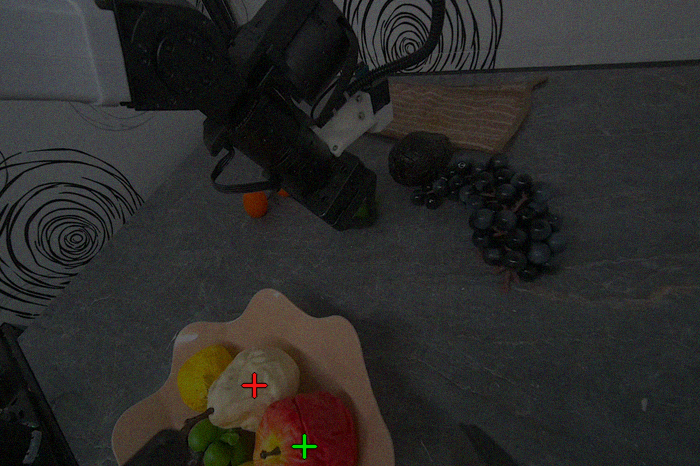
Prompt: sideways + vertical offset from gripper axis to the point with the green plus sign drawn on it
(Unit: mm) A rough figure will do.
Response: left by 6 mm / down by 115 mm

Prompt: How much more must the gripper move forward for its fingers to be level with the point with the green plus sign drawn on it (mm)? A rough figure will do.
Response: 78 mm

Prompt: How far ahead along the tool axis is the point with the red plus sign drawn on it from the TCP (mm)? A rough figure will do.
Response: 128 mm

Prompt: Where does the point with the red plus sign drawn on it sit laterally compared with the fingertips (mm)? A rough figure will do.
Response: left by 47 mm

